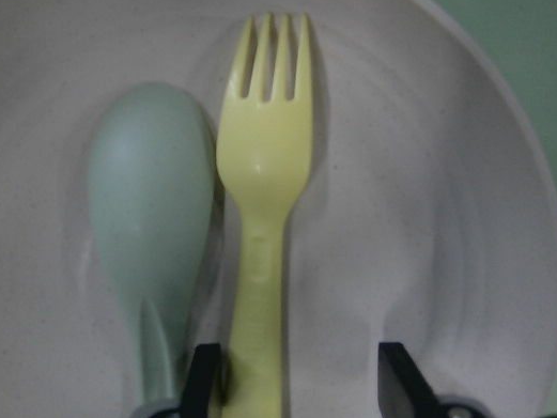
Find the depth of the spot at pixel column 323, row 102. Measure in cm. 14.5
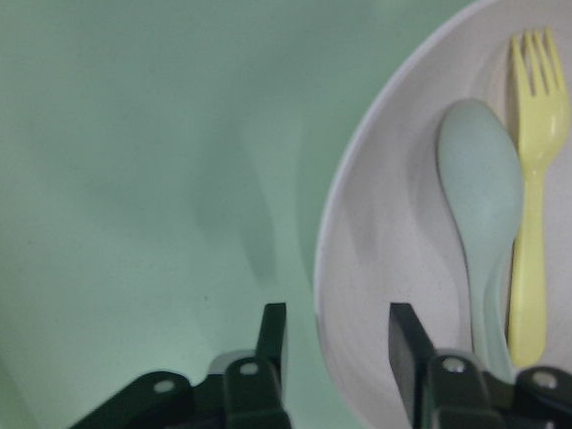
Find the depth of the spot at pixel column 70, row 263. Measure in cm. 14.8
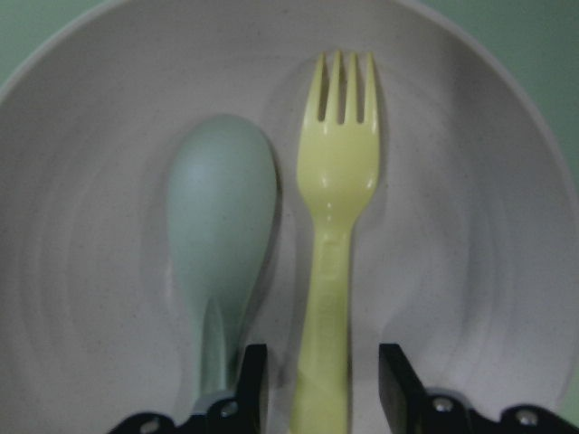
Find the depth of the spot at pixel column 351, row 37. Measure in cm. 13.1
